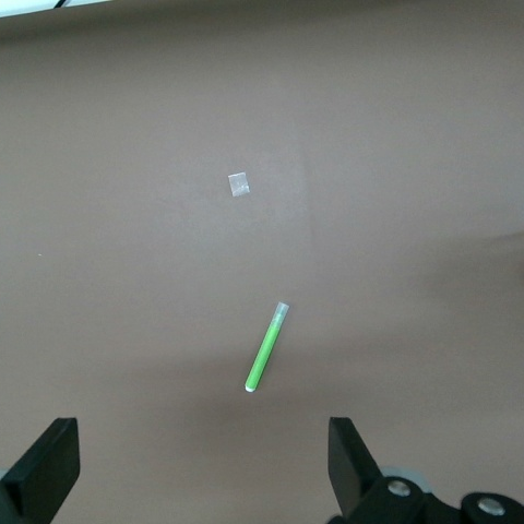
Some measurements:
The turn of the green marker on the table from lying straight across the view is 68°.
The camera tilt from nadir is 1°.
